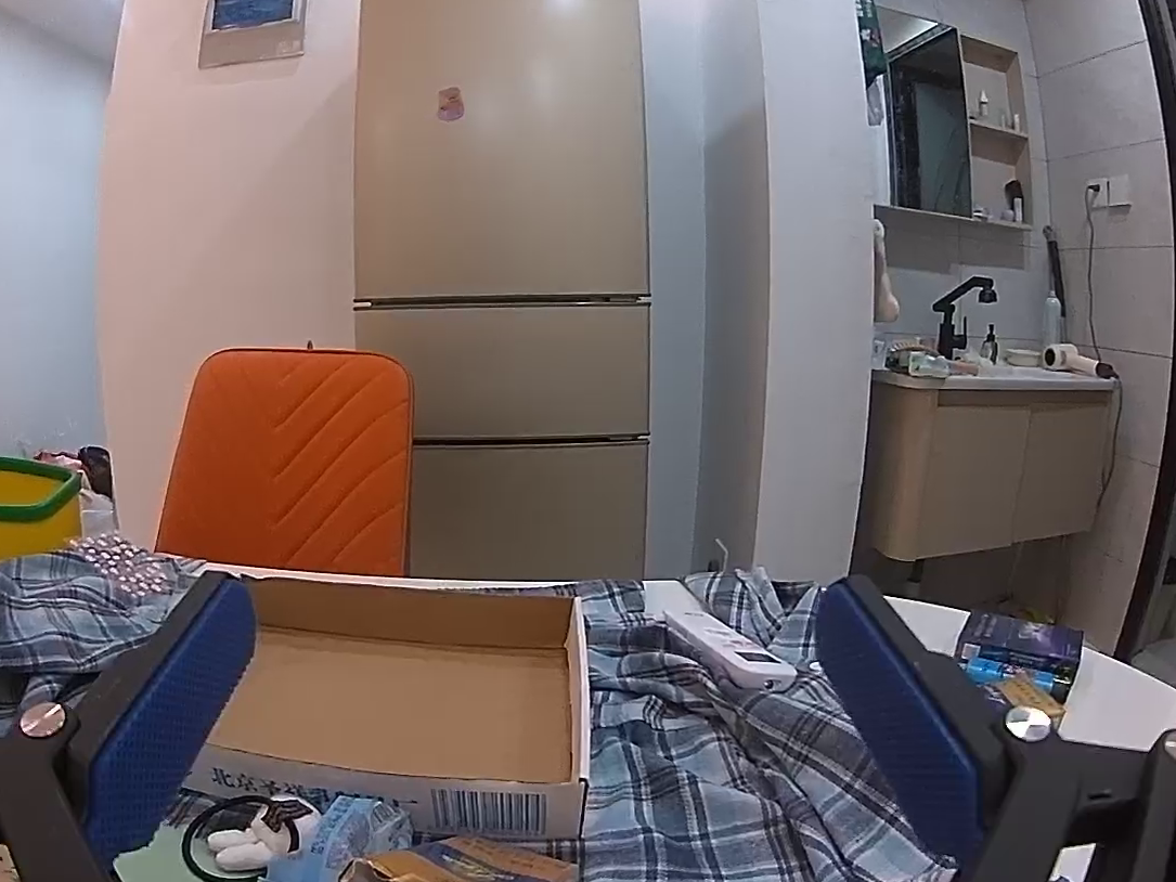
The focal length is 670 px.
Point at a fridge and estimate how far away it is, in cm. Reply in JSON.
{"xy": [499, 36], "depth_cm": 109.0}
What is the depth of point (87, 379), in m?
3.04
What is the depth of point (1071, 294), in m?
1.55
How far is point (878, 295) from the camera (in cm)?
125.7
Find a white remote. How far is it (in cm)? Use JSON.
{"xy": [734, 657], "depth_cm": 35.3}
